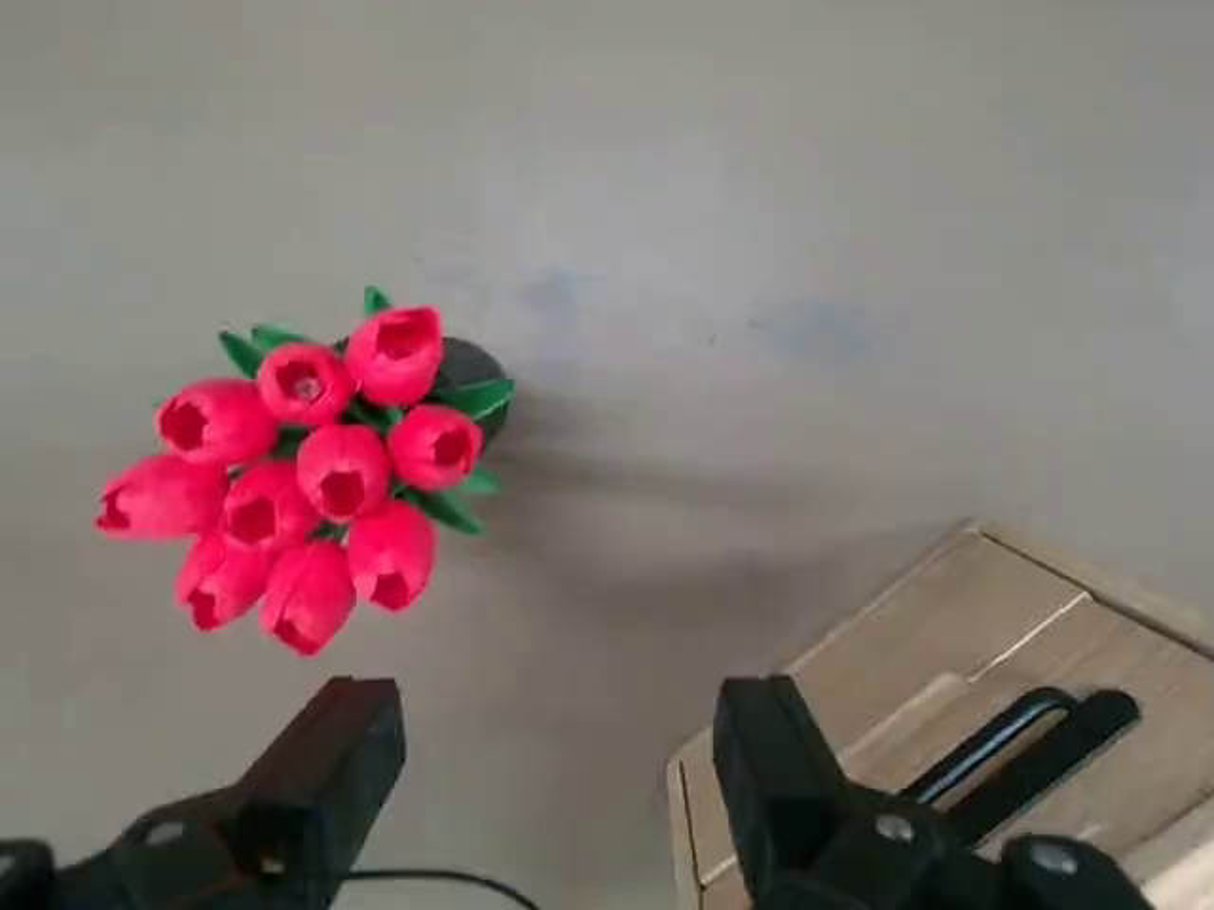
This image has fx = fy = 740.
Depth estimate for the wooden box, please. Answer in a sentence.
The wooden box sits 483 mm from the camera.
